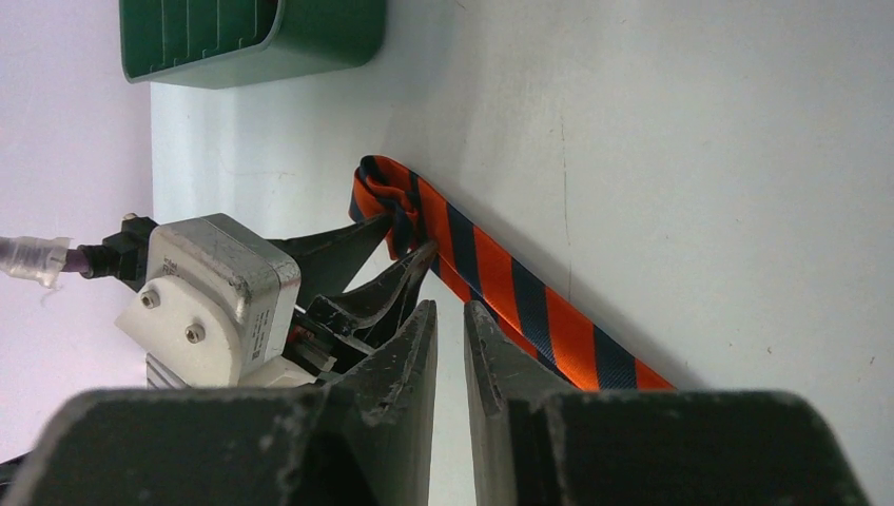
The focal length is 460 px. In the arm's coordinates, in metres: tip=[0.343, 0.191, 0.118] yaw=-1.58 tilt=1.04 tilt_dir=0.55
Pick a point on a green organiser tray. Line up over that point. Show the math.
Green organiser tray: pixel (327, 39)
Going straight down, the gripper lands at: (595, 276)
Offset right in the image ≈ -0.155 m
Offset up in the image ≈ 0.144 m
Image right, in the arm's axes = (cos(yaw), sin(yaw)) = (cos(-1.58), sin(-1.58)) = (-0.009, -1.000)
Image up, in the arm's axes = (-sin(yaw), cos(yaw)) = (1.000, -0.009)
Move = offset right × image right + offset up × image up = -0.155 × (-0.009, -1.000) + 0.144 × (1.000, -0.009) = (0.145, 0.154) m
Target = tip + move = (0.343, 0.191) + (0.145, 0.154) = (0.488, 0.345) m
Distance to move = √(0.145² + 0.154²) = 0.212 m
Lined up to begin with (within 0.02 m)? 0.212 ≥ 0.02, so no
